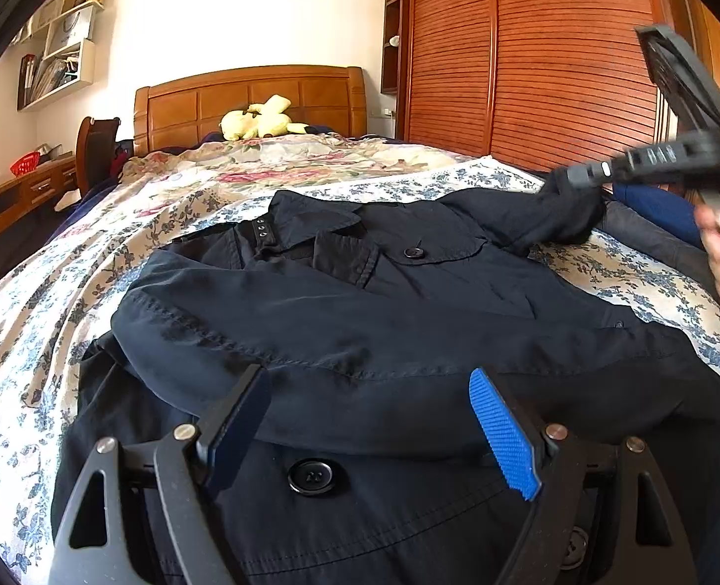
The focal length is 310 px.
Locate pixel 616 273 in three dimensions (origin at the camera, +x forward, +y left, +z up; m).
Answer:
(0.337, -0.385, 0.028)

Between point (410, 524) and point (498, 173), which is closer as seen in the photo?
point (410, 524)

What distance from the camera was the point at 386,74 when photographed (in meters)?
1.694

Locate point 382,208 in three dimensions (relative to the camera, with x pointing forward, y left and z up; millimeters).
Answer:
(431, -32, 123)

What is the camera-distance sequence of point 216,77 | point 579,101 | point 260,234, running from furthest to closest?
point 216,77, point 579,101, point 260,234

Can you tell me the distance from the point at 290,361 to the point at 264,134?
1550 millimetres

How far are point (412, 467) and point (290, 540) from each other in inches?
2.64

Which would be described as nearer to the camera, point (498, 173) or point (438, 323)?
point (438, 323)

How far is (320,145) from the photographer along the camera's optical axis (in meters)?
1.343

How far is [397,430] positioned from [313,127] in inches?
65.02

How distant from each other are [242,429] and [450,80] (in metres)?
1.524

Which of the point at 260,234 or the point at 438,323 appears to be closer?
the point at 438,323

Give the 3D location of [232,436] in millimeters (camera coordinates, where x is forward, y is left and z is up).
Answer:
(75, 37, -41)

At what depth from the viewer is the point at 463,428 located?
0.451 feet

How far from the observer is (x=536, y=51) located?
0.652 meters

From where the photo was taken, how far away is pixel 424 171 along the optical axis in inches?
32.59

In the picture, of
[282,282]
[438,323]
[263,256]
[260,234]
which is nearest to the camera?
[438,323]

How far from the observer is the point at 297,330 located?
8.82 inches

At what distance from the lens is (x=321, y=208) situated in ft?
1.411

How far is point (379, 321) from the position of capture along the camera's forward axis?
0.240m

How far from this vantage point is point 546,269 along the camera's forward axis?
278 millimetres

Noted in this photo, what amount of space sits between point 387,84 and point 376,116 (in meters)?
0.247

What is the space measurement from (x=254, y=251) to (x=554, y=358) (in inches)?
12.99
